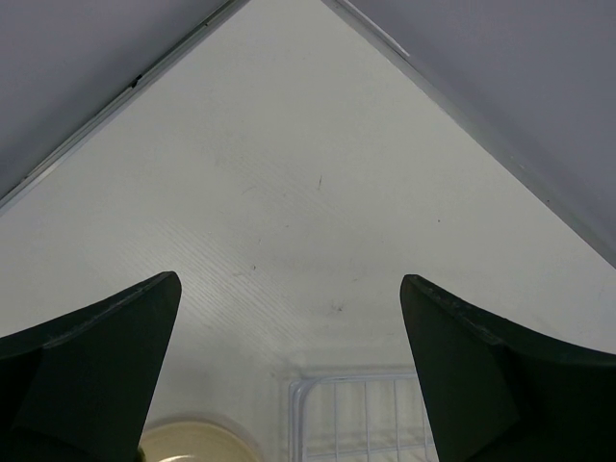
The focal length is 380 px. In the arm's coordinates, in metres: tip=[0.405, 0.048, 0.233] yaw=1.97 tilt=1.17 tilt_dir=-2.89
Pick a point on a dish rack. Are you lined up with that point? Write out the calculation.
Dish rack: pixel (369, 418)
Spot straight below the gripper: (225, 312)
Error right in the picture ≈ 0.140 m
Error up in the picture ≈ -0.097 m
Picture right, in the arm's axes = (cos(yaw), sin(yaw)) = (cos(1.97), sin(1.97)) = (-0.389, 0.921)
Picture up, in the arm's axes = (-sin(yaw), cos(yaw)) = (-0.921, -0.389)
Move = error right · picture right + error up · picture up = 0.140 · (-0.389, 0.921) + (-0.097) · (-0.921, -0.389) = (0.035, 0.167) m
New position = tip + move = (0.405, 0.048) + (0.035, 0.167) = (0.440, 0.215) m
Length of the move = √(0.035² + 0.167²) = 0.171 m
Lined up (within 0.02 m)? 0.171 ≥ 0.02, so no
